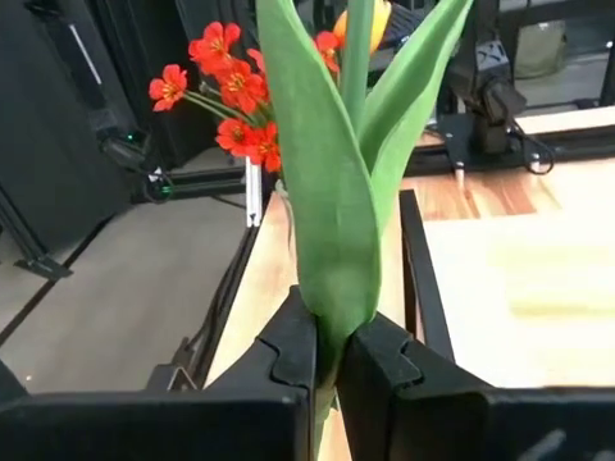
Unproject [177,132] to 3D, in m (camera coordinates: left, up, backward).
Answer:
(0.864, 0.651, -2.697)

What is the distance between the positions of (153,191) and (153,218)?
1719 millimetres

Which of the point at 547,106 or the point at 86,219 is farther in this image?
the point at 547,106

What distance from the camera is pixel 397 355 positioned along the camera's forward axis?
68mm

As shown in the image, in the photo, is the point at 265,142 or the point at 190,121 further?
the point at 190,121

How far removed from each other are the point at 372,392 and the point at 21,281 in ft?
8.154

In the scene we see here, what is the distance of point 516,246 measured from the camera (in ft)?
0.962

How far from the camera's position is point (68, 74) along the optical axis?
0.649 meters

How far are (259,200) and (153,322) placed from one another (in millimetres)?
1205

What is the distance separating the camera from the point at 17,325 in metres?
1.766

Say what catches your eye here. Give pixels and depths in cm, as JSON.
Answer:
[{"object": "green-leaved flower", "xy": [335, 167], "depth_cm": 8.3}]

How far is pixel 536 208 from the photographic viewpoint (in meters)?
0.557

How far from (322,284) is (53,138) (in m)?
2.397

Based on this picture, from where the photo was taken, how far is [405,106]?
0.094 meters

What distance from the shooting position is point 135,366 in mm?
1473

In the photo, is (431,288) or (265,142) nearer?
(431,288)

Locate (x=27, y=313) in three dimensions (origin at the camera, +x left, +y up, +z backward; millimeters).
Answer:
(1290, -381, -1829)

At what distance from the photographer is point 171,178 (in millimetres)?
776
